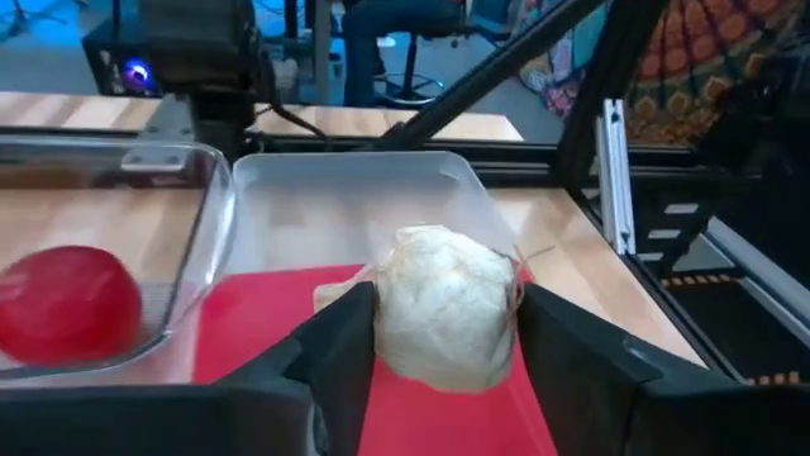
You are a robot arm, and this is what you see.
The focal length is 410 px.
Operator: Sideways distance, fingertips to the white garlic bulb @ (442,322)? (in centimeters) Tell me briefly.
Robot: Just about 0.2 cm left.
